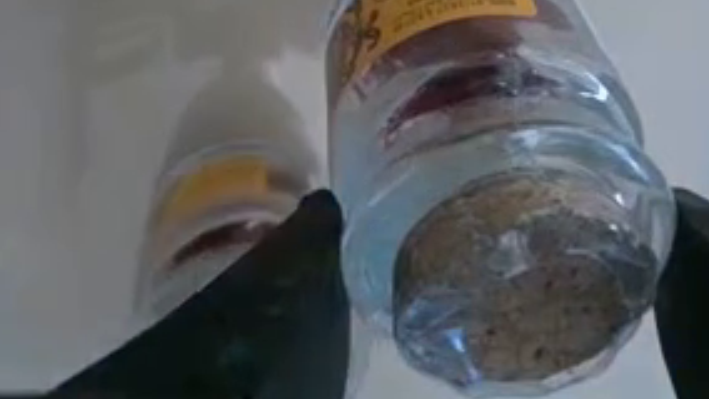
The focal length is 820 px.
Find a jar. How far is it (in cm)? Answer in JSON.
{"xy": [503, 190], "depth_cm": 8.4}
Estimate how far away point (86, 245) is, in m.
0.17
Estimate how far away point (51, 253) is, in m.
0.17
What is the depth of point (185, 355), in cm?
6.4
